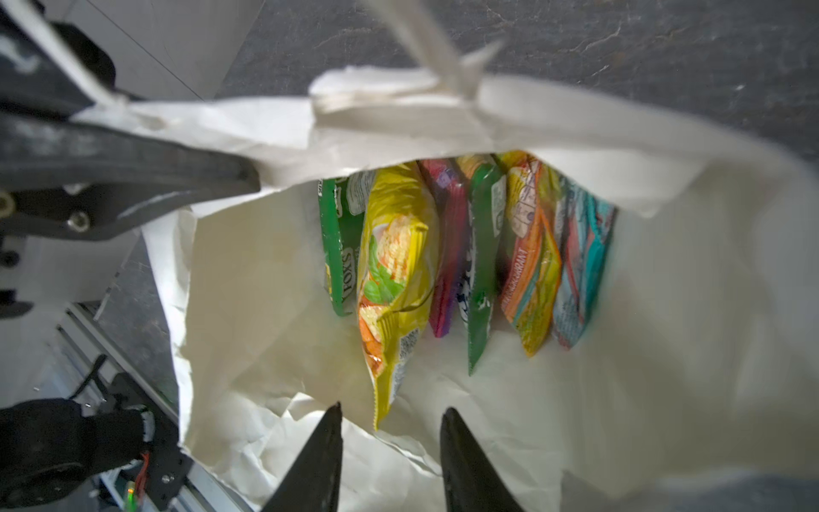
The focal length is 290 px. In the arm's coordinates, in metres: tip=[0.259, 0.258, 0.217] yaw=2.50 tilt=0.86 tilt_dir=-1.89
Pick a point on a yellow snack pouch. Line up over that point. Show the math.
Yellow snack pouch: pixel (399, 237)
Going straight down, the gripper lands at: (449, 388)
Error right in the image ≈ -0.003 m
Error up in the image ≈ 0.069 m
Image right, in the arm's axes = (cos(yaw), sin(yaw)) = (cos(2.50), sin(2.50)) = (-0.801, 0.598)
Image up, in the arm's axes = (-sin(yaw), cos(yaw)) = (-0.598, -0.801)
Move = error right × image right + error up × image up = -0.003 × (-0.801, 0.598) + 0.069 × (-0.598, -0.801) = (-0.039, -0.057) m
Goal = tip + move = (0.259, 0.258) + (-0.039, -0.057) = (0.220, 0.201) m
Distance to move = √((-0.039)² + (-0.057)²) = 0.069 m
Lined up already (within 0.02 m)? 0.069 ≥ 0.02, so no
